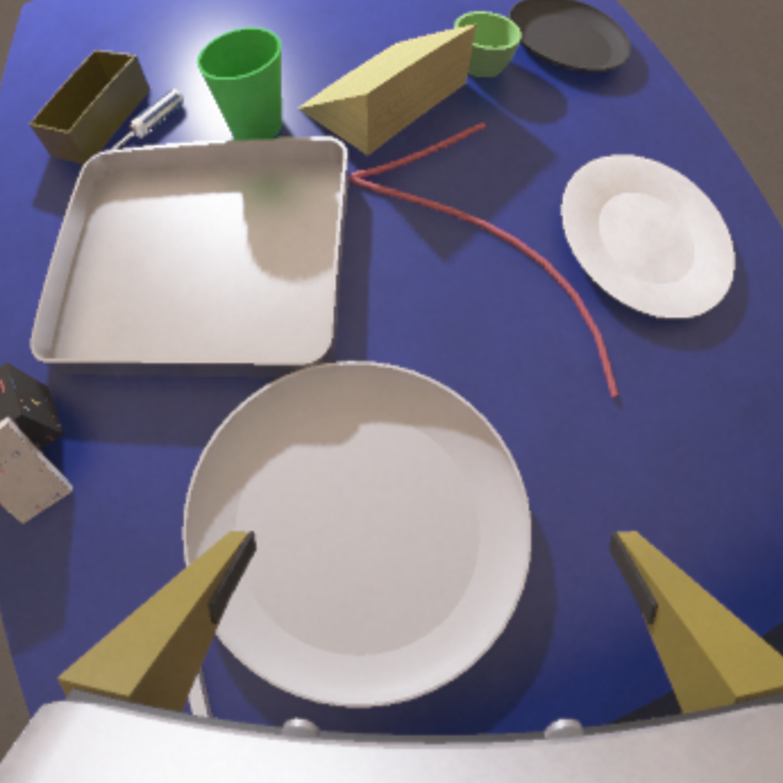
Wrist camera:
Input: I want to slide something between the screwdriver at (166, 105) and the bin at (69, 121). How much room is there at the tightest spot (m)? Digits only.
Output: 0.02
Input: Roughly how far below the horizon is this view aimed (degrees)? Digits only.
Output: 73
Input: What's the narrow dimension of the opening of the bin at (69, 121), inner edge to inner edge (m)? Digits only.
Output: 0.06
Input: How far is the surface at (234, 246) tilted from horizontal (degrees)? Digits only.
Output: 0
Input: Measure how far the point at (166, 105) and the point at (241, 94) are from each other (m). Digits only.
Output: 0.13
